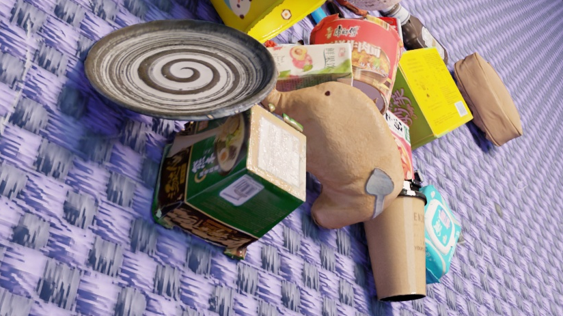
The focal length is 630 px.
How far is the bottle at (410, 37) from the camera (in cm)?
126.5
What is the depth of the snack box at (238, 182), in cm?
60.8
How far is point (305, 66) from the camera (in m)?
0.76
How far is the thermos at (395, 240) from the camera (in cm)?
80.4
